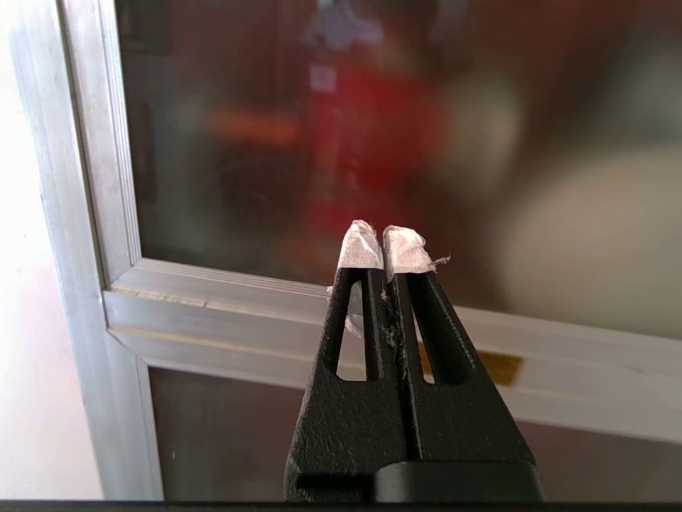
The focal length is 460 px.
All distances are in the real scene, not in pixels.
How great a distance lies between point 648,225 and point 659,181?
0.034 m

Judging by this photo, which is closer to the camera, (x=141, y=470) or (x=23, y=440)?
(x=141, y=470)

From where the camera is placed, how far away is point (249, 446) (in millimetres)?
456

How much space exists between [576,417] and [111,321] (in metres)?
0.421

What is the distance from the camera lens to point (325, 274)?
37.2 centimetres

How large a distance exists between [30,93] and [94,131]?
4.5cm

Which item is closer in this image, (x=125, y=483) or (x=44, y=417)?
(x=125, y=483)

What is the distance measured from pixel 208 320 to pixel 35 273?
0.415m

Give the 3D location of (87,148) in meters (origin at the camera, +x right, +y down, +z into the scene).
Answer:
(-0.182, -0.077, 0.325)

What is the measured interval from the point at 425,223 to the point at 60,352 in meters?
0.652

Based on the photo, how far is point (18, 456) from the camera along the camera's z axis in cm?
86.5

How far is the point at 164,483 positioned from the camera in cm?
49.6

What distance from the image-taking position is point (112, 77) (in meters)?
0.301

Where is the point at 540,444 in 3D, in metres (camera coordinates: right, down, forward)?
(0.191, 0.180, 0.432)

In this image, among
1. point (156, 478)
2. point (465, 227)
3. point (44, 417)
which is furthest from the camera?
point (44, 417)

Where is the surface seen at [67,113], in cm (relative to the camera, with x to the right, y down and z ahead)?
(-18.6, -9.7, 30.8)

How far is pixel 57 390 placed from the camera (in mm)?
764

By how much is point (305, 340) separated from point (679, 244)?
30.6cm

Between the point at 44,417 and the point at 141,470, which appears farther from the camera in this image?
the point at 44,417

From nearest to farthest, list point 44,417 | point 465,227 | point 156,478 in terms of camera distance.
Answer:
point 465,227 < point 156,478 < point 44,417

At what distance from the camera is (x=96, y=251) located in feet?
1.193

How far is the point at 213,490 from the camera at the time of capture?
0.497m

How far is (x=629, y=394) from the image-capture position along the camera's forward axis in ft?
1.283
